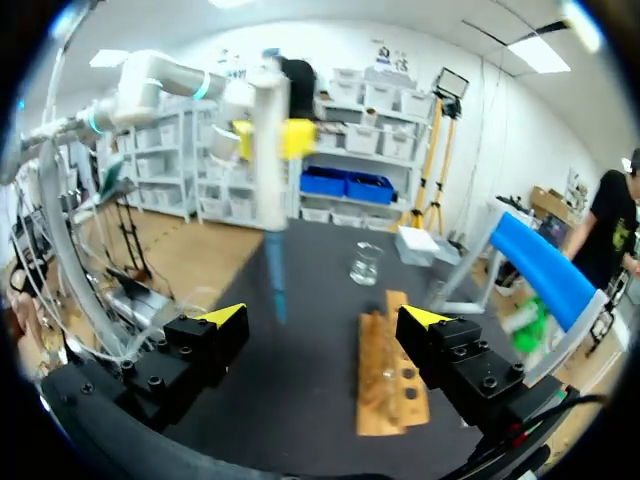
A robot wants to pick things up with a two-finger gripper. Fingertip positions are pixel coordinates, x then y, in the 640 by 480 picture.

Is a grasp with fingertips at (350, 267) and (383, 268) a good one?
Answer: Yes

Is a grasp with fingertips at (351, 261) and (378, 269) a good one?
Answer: Yes

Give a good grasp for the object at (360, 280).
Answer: [[350, 261], [379, 270]]

